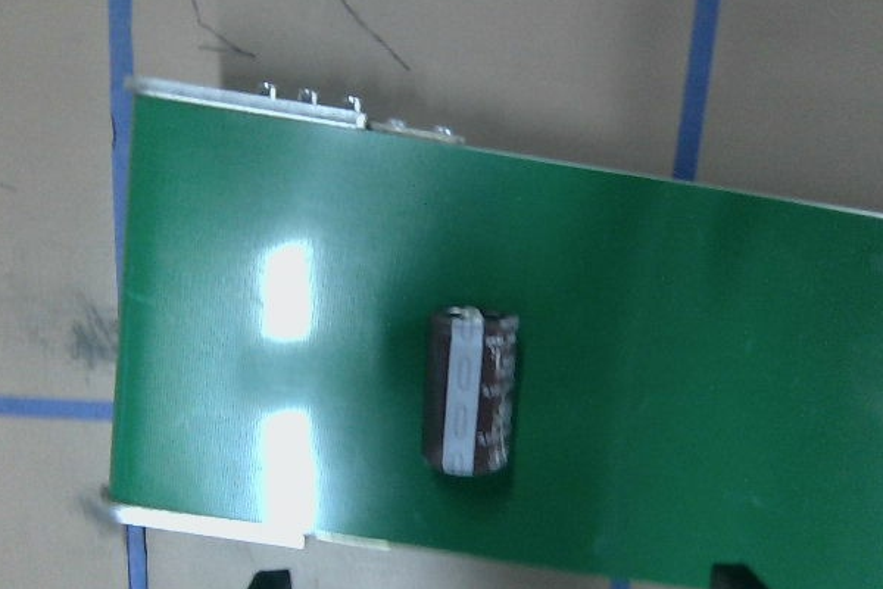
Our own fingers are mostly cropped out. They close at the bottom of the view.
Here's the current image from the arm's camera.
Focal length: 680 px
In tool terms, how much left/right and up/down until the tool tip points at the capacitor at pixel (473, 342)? 0.2 centimetres to the left, 4.8 centimetres up
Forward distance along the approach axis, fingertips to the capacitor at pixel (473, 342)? 7.6 centimetres
